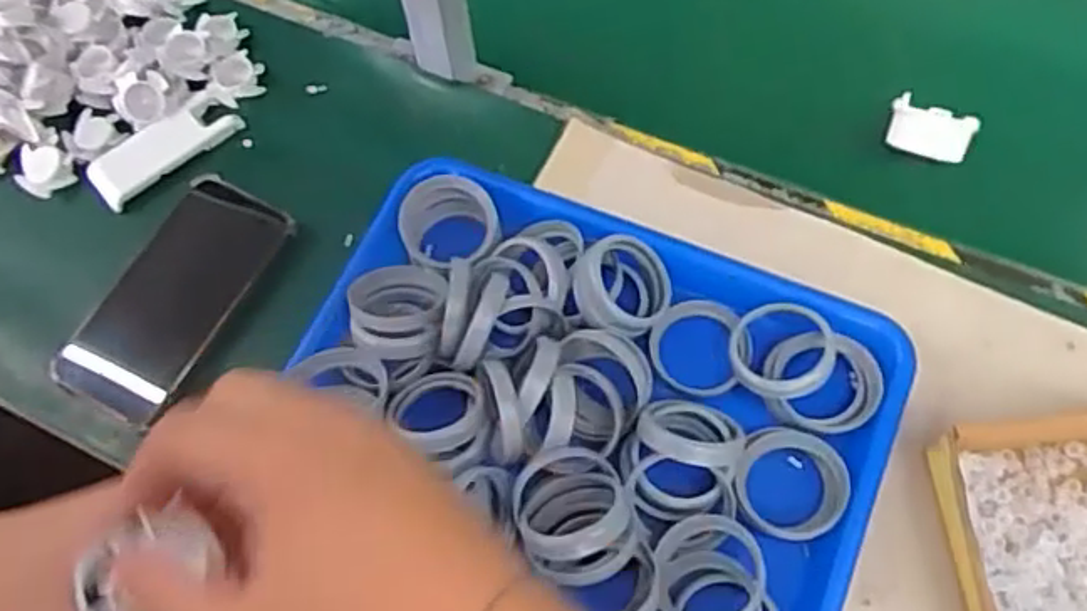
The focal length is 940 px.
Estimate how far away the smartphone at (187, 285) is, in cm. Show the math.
Opposite edges: (250, 195), (95, 401)
Real span across the line of sight ≈ 16.7 cm
Span in the image = √((250 − 95)² + (401 − 195)²) = 258 px
Distance from the camera = focal length × real span / span in the image = 940 × 16.7 / 258 = 60.8 cm
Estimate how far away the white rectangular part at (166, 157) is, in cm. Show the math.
Opposite edges: (105, 202), (235, 114)
Real span across the line of sight ≈ 10.8 cm
Span in the image = √((235 − 105)² + (202 − 114)²) = 157 px
Distance from the camera = focal length × real span / span in the image = 940 × 10.8 / 157 = 64.7 cm
